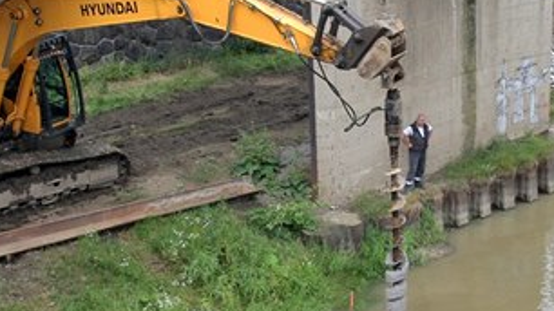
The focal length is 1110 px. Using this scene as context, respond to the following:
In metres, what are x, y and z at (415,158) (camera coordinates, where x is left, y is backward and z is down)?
(-2.58, -20.65, 0.06)

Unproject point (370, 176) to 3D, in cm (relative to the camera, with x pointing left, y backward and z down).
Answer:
(-176, -2103, 40)

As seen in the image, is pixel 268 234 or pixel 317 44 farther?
pixel 268 234

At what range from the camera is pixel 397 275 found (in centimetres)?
1473

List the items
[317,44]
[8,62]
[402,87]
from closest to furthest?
[317,44] → [8,62] → [402,87]

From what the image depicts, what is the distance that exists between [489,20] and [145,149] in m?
7.47

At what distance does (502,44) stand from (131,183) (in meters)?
8.52

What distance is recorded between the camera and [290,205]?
19.1 meters

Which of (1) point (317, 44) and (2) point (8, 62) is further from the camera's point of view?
(2) point (8, 62)

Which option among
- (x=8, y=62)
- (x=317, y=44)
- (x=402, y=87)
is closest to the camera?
(x=317, y=44)

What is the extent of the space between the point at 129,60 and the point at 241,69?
2.74 m

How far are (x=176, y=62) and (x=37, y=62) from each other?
9.78m

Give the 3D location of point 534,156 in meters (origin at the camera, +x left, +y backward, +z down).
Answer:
(-5.28, -22.49, 0.03)

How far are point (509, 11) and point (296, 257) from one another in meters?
8.21

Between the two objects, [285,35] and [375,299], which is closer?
[285,35]

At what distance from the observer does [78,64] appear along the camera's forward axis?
2635 centimetres

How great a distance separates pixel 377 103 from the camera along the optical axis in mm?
20847

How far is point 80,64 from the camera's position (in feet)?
86.8

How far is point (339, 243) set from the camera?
744 inches

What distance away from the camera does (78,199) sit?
18.9 m

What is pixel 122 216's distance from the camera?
1790cm

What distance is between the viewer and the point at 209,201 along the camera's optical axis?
18643 millimetres

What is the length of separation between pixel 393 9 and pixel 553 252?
5.38 m
